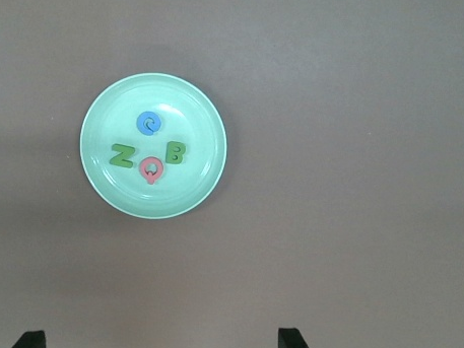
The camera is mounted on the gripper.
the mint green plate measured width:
196 mm
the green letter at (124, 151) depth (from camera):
548 mm
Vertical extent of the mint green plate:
19 mm
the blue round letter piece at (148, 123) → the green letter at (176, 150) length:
53 mm
